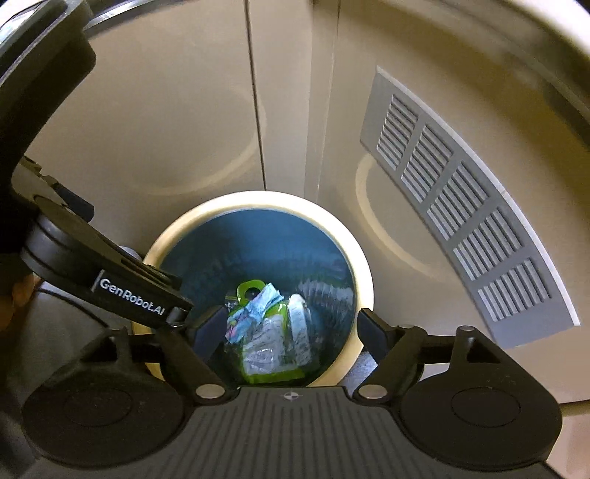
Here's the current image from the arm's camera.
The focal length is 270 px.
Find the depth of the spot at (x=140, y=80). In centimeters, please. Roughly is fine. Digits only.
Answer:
18
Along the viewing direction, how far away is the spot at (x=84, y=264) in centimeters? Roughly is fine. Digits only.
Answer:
7
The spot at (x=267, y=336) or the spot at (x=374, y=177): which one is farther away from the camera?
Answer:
spot at (x=267, y=336)
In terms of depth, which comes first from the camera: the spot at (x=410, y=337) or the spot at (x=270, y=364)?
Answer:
spot at (x=410, y=337)
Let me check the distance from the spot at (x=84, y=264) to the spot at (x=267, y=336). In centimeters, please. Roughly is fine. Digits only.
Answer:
40
